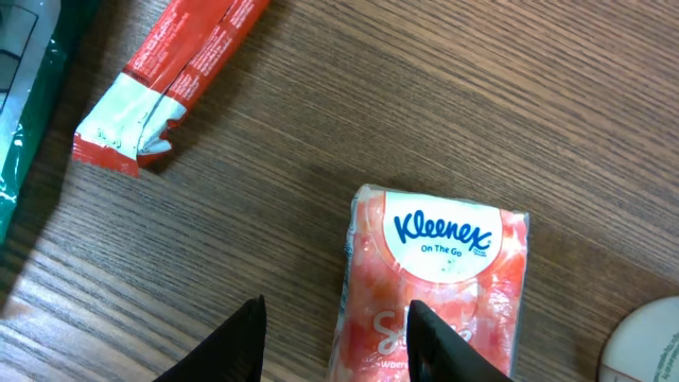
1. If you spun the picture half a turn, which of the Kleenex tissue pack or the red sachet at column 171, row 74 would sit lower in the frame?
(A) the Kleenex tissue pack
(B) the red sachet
B
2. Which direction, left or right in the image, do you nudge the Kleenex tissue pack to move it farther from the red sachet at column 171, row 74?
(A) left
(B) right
B
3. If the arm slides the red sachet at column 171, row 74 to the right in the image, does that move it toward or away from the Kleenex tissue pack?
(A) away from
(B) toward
B
